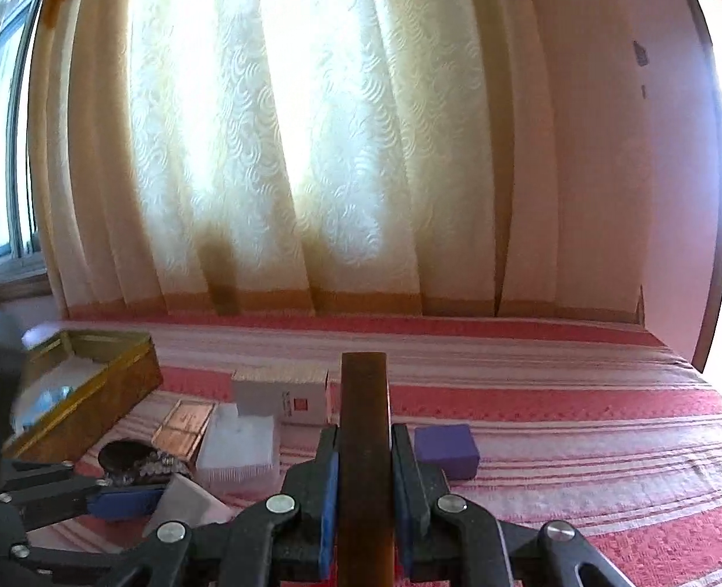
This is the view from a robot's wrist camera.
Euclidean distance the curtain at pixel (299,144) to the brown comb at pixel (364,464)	44.7 cm
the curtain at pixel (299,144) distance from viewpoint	45.5 cm
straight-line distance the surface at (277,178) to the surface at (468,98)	26.6 cm
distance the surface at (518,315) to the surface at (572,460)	29.3 cm
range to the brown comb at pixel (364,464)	9.7 cm
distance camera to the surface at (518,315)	47.8 cm
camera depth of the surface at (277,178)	44.7 cm
